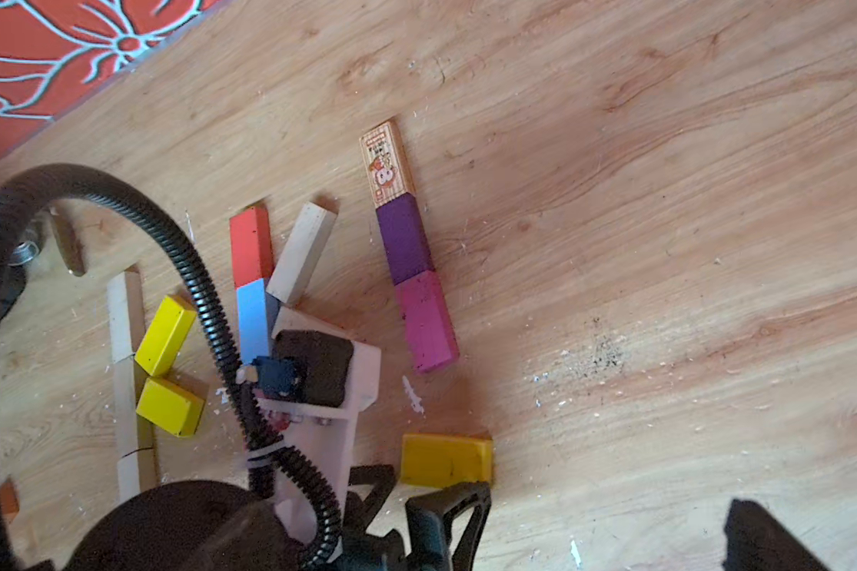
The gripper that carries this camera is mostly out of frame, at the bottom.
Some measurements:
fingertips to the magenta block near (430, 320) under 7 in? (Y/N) N
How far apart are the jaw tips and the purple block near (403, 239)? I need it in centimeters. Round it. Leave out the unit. 30
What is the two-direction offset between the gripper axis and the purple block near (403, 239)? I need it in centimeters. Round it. left 8 and down 8
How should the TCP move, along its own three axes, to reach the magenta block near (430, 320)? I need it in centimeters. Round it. left 5, down 12 and forward 23
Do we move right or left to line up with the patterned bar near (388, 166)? left
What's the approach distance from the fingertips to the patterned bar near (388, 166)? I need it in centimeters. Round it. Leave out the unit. 32
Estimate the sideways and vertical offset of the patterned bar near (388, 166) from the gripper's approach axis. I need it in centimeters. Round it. left 9 and down 4
